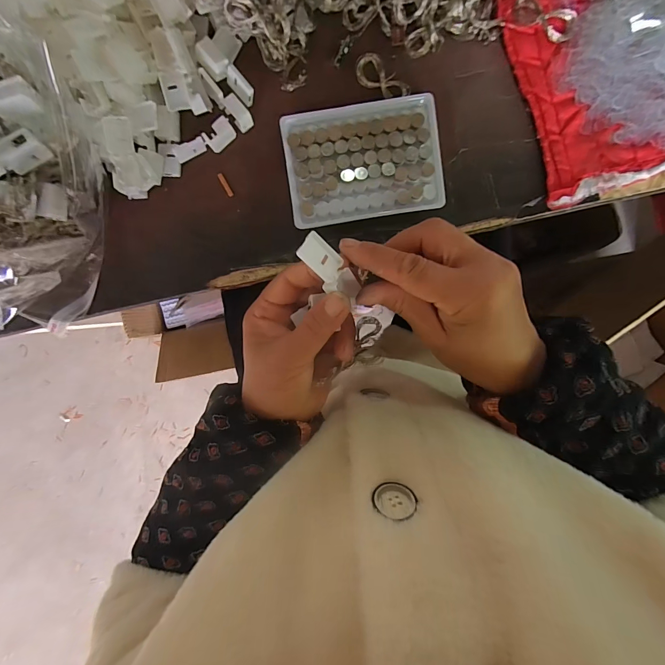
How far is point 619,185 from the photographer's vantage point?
299 millimetres

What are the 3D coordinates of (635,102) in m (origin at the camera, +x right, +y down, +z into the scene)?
(0.253, -0.192, 0.288)

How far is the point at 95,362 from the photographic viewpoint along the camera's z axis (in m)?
1.051

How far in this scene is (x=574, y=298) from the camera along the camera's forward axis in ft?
2.300

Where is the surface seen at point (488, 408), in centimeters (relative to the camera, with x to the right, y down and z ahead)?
(10.3, 5.0, 22.9)

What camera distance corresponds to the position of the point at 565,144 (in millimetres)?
294

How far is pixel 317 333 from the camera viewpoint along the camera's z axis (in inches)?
8.65

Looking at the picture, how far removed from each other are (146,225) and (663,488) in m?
0.450

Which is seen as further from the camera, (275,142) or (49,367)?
(49,367)

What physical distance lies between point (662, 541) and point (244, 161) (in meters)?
0.375

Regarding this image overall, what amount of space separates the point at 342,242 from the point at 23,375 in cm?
124.7

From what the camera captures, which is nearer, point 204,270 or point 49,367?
point 204,270

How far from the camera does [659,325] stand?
0.835 metres

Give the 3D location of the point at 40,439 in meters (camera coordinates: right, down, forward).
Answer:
(-0.912, 0.335, 1.080)

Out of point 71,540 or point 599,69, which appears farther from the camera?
point 71,540

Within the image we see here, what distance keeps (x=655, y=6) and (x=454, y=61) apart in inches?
6.09

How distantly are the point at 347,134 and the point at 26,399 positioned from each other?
1253 mm

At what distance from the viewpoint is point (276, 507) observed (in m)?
0.207

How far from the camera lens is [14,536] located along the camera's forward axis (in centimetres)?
113.8

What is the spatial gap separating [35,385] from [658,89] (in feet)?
4.678

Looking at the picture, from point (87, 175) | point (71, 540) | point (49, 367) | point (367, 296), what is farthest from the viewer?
point (71, 540)

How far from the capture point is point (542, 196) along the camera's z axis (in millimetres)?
302

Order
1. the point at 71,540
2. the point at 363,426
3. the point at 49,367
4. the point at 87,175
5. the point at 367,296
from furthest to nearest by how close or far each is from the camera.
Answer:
the point at 71,540, the point at 49,367, the point at 87,175, the point at 363,426, the point at 367,296
